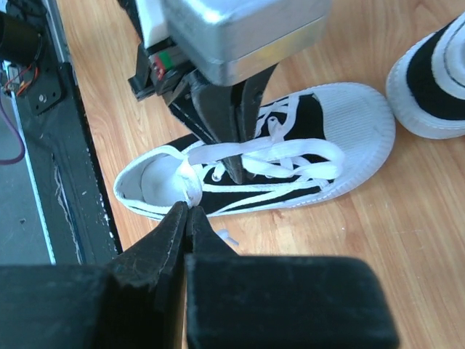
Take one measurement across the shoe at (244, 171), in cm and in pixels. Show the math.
Real span ~ 22.5 cm
Endpoints: (140, 213), (392, 114)
Span in pixels = sqrt((392 - 140)**2 + (213 - 114)**2) = 271 px
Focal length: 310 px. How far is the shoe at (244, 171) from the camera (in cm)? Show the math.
Distance from the camera = focal length * real span / span in pixels = 310 * 22.5 / 271 = 25.7 cm
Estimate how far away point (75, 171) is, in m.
0.43
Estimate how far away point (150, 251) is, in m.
0.09
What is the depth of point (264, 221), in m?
0.31
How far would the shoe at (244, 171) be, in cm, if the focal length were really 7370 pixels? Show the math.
Distance from the camera = focal length * real span / span in pixels = 7370 * 22.5 / 271 = 611.9 cm
